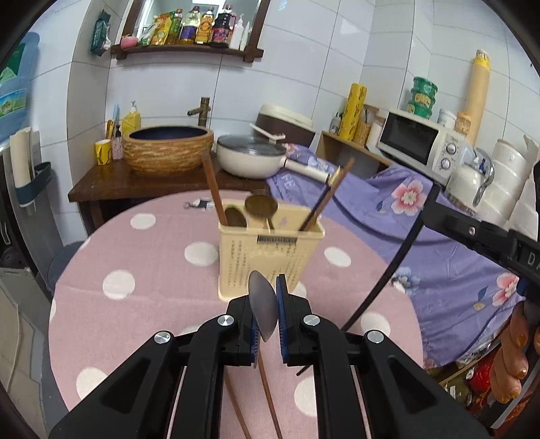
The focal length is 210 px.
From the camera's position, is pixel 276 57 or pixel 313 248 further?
pixel 276 57

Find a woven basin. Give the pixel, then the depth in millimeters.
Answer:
(168, 152), 590 millimeters

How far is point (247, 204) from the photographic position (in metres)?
0.291

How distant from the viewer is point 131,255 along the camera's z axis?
1.169ft

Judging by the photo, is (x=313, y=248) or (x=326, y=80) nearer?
(x=313, y=248)

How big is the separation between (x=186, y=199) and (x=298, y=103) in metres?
0.900

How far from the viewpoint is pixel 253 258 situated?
0.279m

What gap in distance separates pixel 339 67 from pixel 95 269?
4.887 ft

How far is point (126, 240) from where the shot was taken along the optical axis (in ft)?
1.261

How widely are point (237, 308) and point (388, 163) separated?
95.5 centimetres

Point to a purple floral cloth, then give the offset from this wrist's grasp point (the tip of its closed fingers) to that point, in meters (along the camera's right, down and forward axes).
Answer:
[438, 243], offset (0.598, 0.024, 0.419)

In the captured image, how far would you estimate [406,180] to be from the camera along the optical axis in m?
0.697

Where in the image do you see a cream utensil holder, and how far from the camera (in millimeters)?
(266, 250), 272 millimeters

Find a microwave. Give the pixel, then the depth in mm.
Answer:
[422, 142], 687 mm

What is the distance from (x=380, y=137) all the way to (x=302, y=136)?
0.428 m

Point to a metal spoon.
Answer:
(263, 307)

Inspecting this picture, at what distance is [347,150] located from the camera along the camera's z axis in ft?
4.060

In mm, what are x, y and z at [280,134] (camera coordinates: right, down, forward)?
(44, -385, 803)

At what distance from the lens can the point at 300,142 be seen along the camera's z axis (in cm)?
95.1

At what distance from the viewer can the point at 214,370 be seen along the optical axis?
5.2cm

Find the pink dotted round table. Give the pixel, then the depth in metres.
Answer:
[141, 257], 0.361 metres

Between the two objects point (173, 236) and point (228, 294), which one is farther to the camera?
point (173, 236)

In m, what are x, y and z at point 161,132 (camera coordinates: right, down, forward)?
(-0.502, -0.441, 0.798)
